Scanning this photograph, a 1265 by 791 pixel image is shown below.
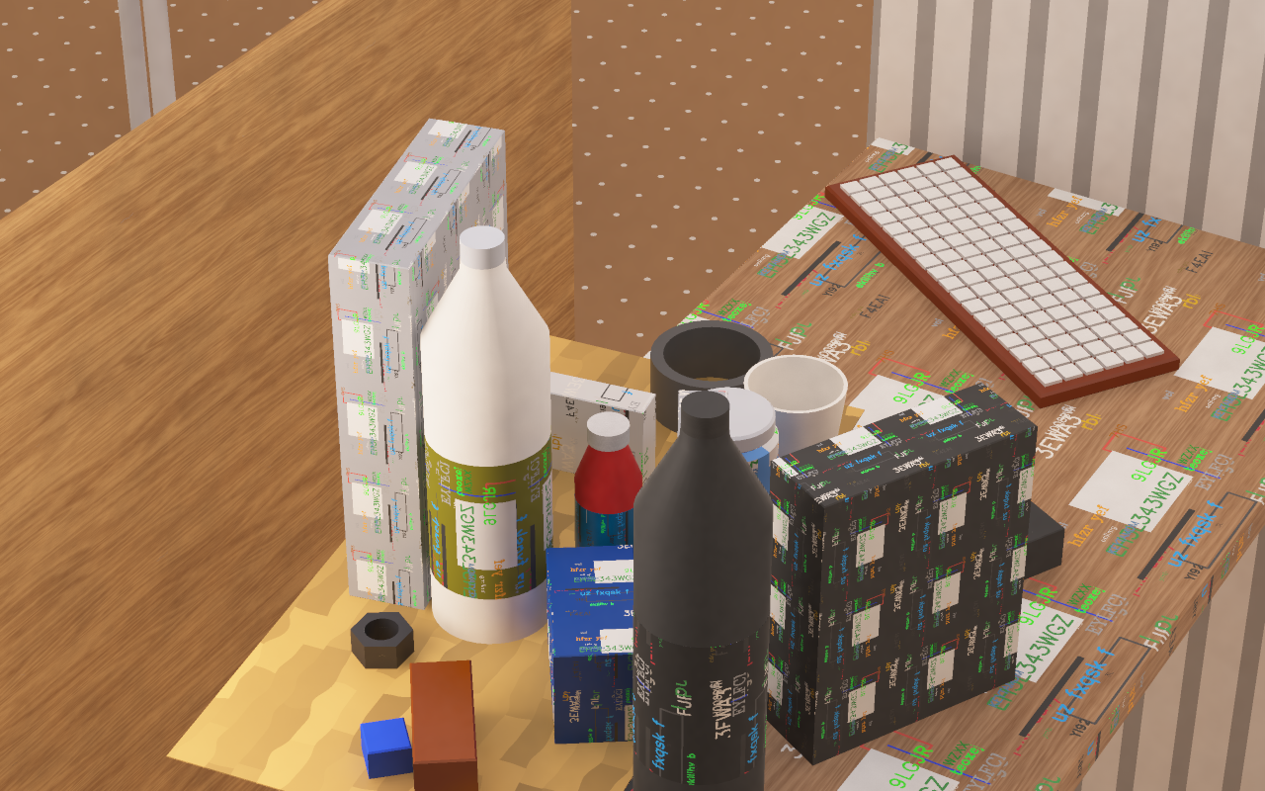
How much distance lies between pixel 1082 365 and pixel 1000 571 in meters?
0.406

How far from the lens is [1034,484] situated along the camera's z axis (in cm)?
237.6

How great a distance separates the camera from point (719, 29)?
446.3 cm

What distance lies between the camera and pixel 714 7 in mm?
4518

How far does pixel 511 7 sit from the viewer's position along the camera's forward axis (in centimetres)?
285.3

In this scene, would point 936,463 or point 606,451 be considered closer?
point 936,463

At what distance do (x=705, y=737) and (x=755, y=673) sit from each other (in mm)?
53

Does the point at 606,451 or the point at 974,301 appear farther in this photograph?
the point at 974,301

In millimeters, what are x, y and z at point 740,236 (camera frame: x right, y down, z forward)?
(139, -203, 3996)

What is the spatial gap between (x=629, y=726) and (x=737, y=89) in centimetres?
229.4

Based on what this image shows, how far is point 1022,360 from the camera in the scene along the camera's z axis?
2488 millimetres

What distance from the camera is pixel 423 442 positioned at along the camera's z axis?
7.142 feet

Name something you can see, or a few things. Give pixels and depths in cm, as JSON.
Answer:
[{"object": "block", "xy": [443, 727], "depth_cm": 206.9}, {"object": "box", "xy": [591, 643], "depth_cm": 209.4}]

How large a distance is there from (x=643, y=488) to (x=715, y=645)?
10.9cm

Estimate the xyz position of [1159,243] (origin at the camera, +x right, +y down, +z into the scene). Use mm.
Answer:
(450, -129, 2664)

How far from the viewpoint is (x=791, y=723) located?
211.7 cm

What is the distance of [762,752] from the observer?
2.057 m

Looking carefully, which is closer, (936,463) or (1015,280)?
(936,463)
